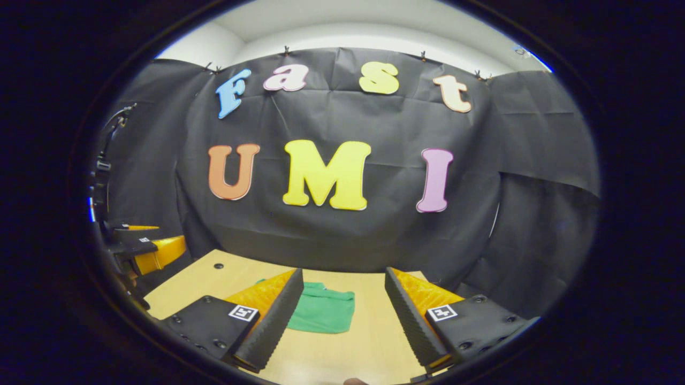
**whether the spot at (287, 228) is farther from the viewer than the shirt at (322, 314)
A: No B: Yes**
B

**how far away is the spot at (321, 127) from the camera in this shot
A: 149 centimeters B: 307 centimeters C: 72 centimeters**
C

**Relative to the camera, is the spot at (231, 120) nearer than the spot at (258, 294)?
A: No B: Yes**
A

**please estimate depth for the spot at (224, 94)
A: 133 centimeters B: 36 centimeters C: 70 centimeters**
C

**Depth reading at the spot at (220, 163)?
A: 129 centimeters B: 69 centimeters**
B

